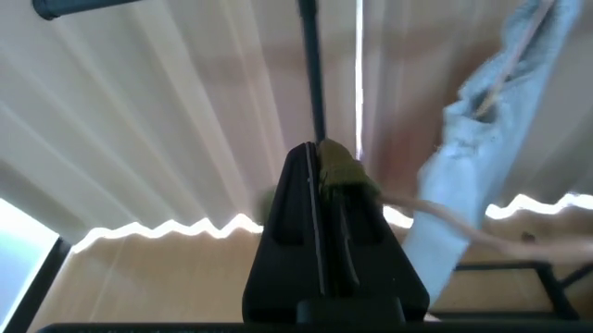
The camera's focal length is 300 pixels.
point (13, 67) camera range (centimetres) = 65
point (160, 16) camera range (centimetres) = 55
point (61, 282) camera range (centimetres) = 127
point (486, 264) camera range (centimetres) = 105
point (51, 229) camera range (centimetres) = 132
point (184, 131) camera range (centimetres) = 79
